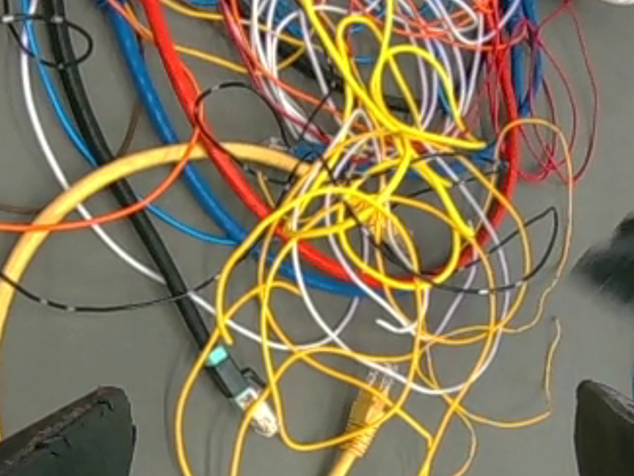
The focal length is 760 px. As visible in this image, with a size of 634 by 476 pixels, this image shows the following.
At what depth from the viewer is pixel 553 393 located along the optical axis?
17.08 inches

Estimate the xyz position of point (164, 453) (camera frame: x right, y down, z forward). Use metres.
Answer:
(-0.057, 0.080, 0.280)

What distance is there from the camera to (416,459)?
14.03 inches

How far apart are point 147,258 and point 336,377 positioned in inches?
4.00

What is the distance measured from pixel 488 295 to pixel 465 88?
11.4 centimetres

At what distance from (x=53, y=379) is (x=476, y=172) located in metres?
0.251

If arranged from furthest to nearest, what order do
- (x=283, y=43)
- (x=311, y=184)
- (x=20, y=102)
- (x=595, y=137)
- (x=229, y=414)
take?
(x=595, y=137)
(x=283, y=43)
(x=311, y=184)
(x=229, y=414)
(x=20, y=102)

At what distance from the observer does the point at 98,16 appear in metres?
0.301

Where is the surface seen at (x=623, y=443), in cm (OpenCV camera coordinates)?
(4.9, 3.3, 11.7)

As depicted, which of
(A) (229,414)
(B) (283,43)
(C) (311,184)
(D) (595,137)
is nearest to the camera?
(A) (229,414)

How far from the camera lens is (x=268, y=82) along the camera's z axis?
33.7 centimetres

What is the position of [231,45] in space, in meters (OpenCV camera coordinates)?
(-0.036, -0.082, 0.336)

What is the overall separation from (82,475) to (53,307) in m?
0.157

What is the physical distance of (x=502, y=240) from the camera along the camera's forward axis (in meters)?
0.431

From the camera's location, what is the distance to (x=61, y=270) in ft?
0.890

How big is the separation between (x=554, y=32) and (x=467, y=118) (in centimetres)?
13.4

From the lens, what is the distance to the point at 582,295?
18.61 inches

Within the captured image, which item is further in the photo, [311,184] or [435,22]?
[435,22]

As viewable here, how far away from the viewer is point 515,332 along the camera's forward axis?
423 millimetres

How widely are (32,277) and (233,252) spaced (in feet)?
0.271

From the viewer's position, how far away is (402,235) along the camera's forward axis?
368 mm

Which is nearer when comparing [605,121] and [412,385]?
[412,385]

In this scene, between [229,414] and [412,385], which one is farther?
[412,385]
